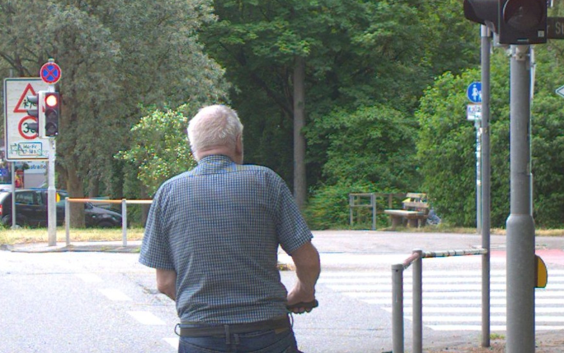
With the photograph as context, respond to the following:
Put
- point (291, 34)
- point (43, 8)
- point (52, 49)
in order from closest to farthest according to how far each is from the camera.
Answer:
point (52, 49), point (43, 8), point (291, 34)

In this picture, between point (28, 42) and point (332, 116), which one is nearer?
point (28, 42)

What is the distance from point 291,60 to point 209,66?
31.2ft

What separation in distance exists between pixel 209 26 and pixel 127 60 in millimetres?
2451

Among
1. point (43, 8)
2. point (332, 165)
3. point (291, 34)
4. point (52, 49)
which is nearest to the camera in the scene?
point (52, 49)

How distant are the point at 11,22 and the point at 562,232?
52.3 ft

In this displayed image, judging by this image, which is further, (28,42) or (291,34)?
(291,34)

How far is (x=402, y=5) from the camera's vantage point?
61.3 m

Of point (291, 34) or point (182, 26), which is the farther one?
point (291, 34)

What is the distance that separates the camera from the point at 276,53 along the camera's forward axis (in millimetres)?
60739

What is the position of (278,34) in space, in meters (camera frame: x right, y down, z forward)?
(-0.12, -3.86, 60.62)

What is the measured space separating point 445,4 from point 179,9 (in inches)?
496

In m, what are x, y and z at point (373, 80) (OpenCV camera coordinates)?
(2.61, -2.69, 63.07)

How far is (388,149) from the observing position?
2399 inches

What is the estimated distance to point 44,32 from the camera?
5167 centimetres

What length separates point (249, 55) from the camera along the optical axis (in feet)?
209

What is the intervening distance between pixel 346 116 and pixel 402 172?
266cm

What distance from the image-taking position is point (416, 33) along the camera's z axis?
61.3m

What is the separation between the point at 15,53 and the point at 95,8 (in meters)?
6.96

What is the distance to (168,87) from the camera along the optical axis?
5301 cm

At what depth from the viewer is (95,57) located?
169 feet

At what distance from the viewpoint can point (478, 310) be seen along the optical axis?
80.5 feet

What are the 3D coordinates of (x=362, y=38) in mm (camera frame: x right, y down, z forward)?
(2238, -3813, 62074)
